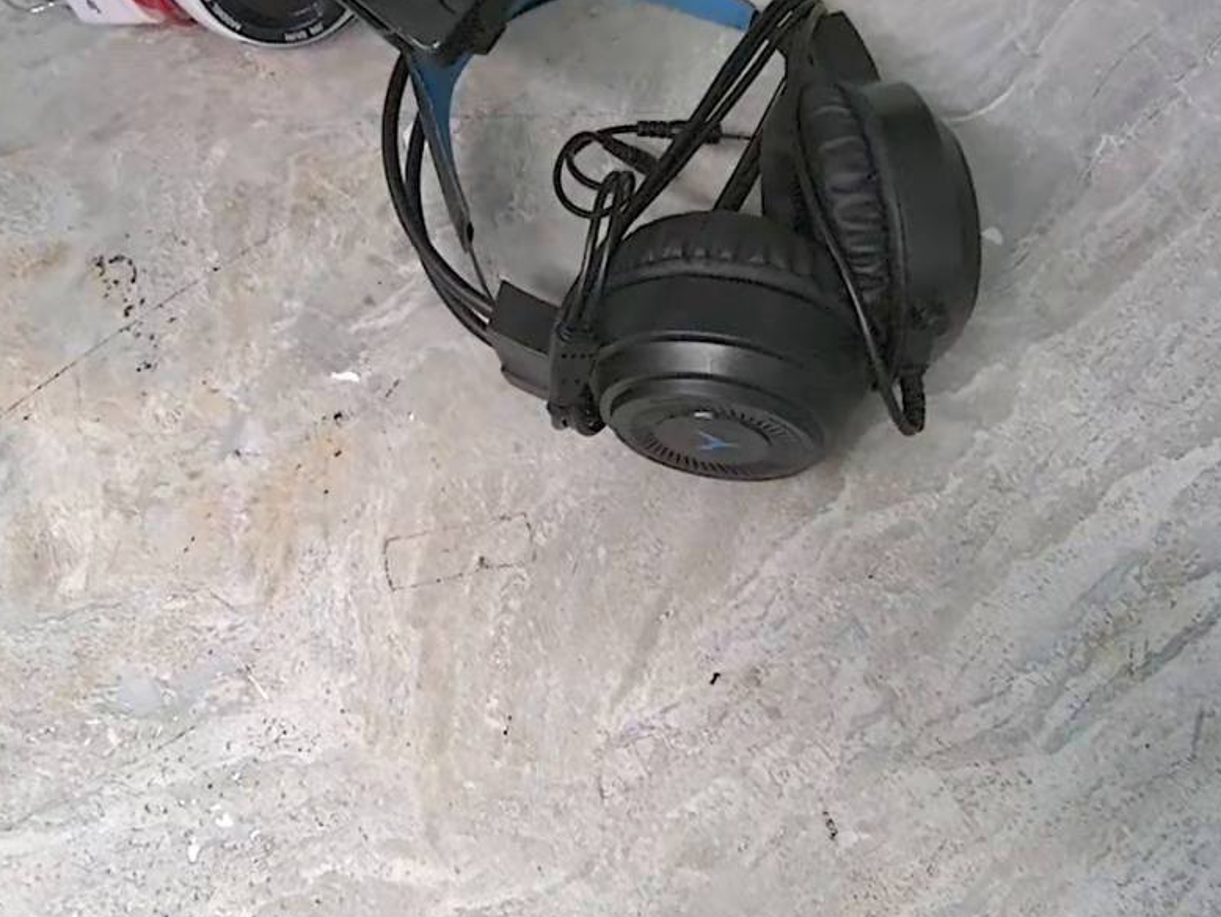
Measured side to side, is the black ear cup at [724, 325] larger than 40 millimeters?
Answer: Yes
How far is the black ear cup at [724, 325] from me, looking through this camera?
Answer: 337 millimeters
